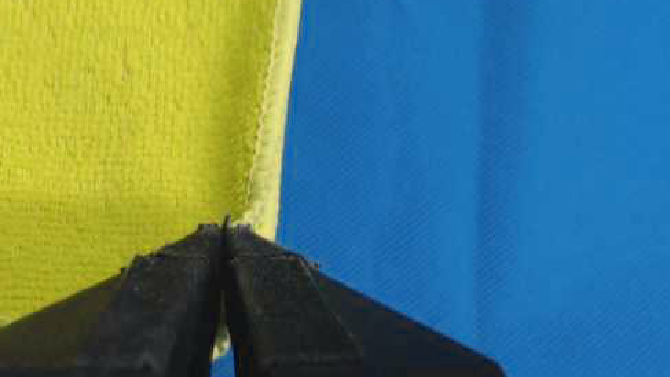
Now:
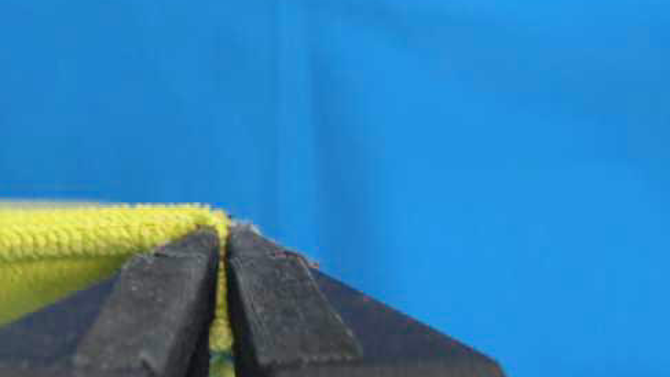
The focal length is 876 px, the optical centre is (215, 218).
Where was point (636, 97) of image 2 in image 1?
out of view
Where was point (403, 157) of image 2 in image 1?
out of view
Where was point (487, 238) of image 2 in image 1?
out of view
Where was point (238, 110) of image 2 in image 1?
out of view
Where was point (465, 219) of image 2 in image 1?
out of view
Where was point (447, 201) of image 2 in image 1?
out of view
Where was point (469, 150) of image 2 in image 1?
out of view
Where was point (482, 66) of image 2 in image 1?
out of view
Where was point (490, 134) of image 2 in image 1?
out of view
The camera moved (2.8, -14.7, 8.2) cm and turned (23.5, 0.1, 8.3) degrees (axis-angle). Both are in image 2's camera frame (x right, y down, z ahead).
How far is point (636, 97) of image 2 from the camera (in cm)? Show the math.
Same point in image 1: out of view, so can't triangulate
Estimated depth ≈ 23.6 cm
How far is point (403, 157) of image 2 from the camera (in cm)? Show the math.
Same point in image 1: out of view, so can't triangulate
Estimated depth ≈ 22.3 cm
